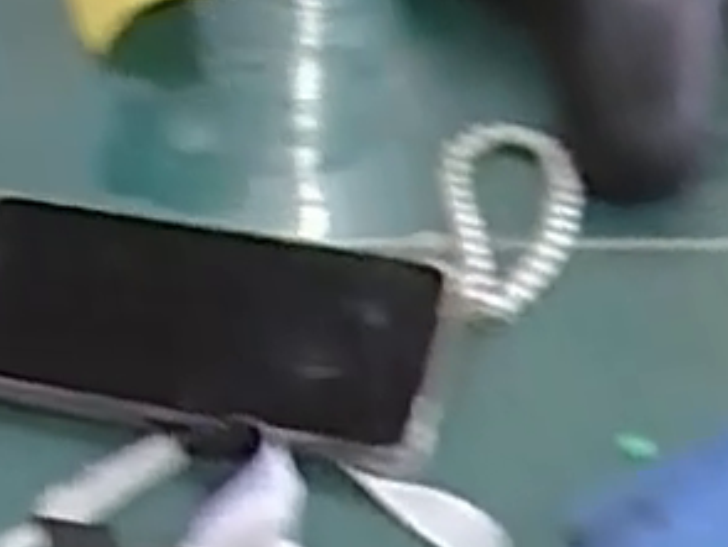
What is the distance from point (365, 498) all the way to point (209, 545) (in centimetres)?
5.0

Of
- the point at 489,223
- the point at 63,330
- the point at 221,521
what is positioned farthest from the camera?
the point at 489,223

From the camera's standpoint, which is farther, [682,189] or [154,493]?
[682,189]

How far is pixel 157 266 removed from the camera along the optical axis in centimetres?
56.6

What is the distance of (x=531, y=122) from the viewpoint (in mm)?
630

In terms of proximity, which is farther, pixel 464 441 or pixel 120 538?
pixel 464 441

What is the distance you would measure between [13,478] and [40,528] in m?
0.022

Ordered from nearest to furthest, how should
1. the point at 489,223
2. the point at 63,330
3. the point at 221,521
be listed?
1. the point at 221,521
2. the point at 63,330
3. the point at 489,223

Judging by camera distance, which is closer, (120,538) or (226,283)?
(120,538)

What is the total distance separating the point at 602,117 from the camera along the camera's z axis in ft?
2.006

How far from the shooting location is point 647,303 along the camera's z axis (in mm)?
595

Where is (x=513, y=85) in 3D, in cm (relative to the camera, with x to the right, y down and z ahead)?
(5.5, -6.9, 64.1)

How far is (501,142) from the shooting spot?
63.0 cm

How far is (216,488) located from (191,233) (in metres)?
0.106

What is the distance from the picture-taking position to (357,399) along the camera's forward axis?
0.519m

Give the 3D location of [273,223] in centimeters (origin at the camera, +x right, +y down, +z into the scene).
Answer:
(-3.0, -1.7, 58.2)

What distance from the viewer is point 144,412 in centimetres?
52.6

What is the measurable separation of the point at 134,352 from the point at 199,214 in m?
0.065

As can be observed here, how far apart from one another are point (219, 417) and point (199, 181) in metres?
0.120

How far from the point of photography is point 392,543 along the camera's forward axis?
0.509 m

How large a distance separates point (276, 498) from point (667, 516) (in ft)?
0.376

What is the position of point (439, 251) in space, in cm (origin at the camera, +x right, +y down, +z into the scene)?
(2.5, -0.7, 58.0)

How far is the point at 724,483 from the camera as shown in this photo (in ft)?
1.457
